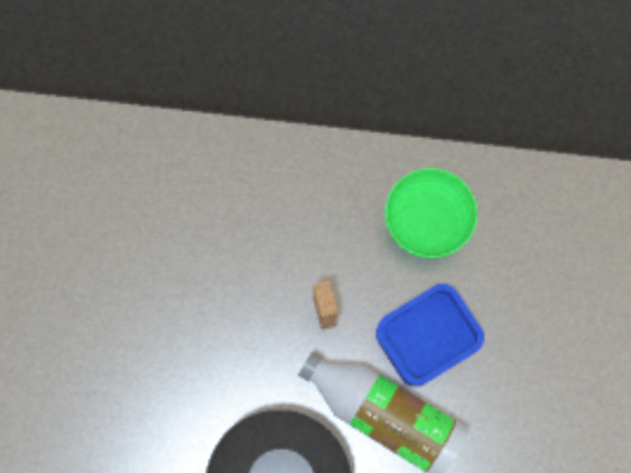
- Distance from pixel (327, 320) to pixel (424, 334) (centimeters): 11.7
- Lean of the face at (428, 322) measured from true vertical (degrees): 90
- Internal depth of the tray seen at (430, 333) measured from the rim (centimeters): 1.9
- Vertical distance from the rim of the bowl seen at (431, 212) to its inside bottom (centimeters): 2.5
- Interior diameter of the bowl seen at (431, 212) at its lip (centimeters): 9.7
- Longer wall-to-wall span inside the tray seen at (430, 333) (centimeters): 8.5
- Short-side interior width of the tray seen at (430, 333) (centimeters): 7.0
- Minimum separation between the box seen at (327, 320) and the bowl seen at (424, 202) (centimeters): 9.3
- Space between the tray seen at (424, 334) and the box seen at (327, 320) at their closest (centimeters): 4.3
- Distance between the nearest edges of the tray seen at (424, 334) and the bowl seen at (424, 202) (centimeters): 2.9
